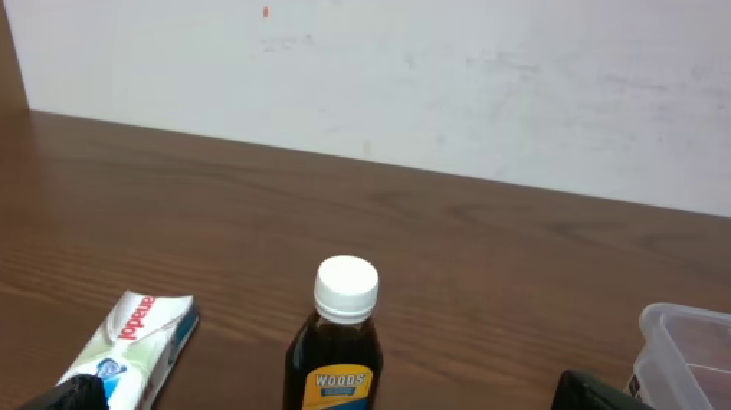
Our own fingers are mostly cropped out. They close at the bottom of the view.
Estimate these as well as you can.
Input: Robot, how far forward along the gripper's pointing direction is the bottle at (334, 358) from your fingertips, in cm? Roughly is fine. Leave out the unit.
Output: 11
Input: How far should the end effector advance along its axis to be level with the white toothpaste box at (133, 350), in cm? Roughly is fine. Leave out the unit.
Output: 14
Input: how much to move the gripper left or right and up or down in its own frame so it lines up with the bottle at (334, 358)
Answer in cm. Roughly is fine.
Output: right: 1 and down: 9
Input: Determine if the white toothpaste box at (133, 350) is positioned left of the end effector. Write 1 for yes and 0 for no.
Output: 1
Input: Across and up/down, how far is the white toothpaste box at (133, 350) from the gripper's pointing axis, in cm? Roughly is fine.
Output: left: 11 and down: 11
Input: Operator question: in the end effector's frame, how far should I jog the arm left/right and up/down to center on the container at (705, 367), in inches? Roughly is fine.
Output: right: 8 and down: 4
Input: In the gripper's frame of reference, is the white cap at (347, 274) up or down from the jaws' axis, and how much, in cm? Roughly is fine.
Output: down: 4
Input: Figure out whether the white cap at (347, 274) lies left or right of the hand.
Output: right
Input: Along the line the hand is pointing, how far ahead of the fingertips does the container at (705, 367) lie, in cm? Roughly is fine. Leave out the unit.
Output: 12
